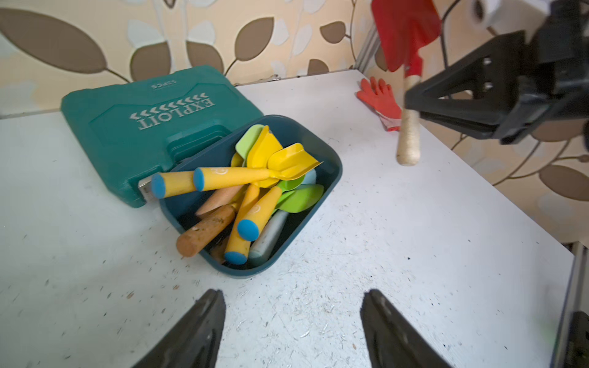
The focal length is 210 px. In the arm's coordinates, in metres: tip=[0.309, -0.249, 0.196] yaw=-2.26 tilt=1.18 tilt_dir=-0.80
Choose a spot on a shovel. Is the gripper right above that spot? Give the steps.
Shovel: pixel (406, 31)
Where the gripper would land: (253, 340)
Offset right in the picture ≈ 0.108 m
Offset up in the picture ≈ 0.231 m
Picture right, in the arm's axes = (cos(yaw), sin(yaw)) = (cos(-2.26), sin(-2.26)) = (-0.636, -0.772)
Picture up, in the arm's axes = (-sin(yaw), cos(yaw)) = (0.772, -0.636)
Move = offset right * picture right + offset up * picture up = 0.108 * (-0.636, -0.772) + 0.231 * (0.772, -0.636) = (0.110, -0.230) m
Goal = tip + move = (0.309, -0.249) + (0.110, -0.230) = (0.419, -0.479) m
Distance to move = sqrt(0.110^2 + (-0.230)^2) = 0.255 m
Lined up (within 0.02 m)? 0.255 >= 0.02, so no
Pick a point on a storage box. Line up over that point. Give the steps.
Storage box: pixel (291, 236)
Where the gripper would land: (253, 340)
Offset right in the picture ≈ 0.025 m
Offset up in the picture ≈ 0.087 m
Picture right, in the arm's axes = (cos(yaw), sin(yaw)) = (cos(-2.26), sin(-2.26)) = (-0.636, -0.772)
Picture up, in the arm's axes = (-sin(yaw), cos(yaw)) = (0.772, -0.636)
Move = offset right * picture right + offset up * picture up = 0.025 * (-0.636, -0.772) + 0.087 * (0.772, -0.636) = (0.051, -0.075) m
Goal = tip + move = (0.309, -0.249) + (0.051, -0.075) = (0.360, -0.324) m
Distance to move = sqrt(0.051^2 + (-0.075)^2) = 0.091 m
Lined up already (within 0.02 m)? 0.091 >= 0.02, so no
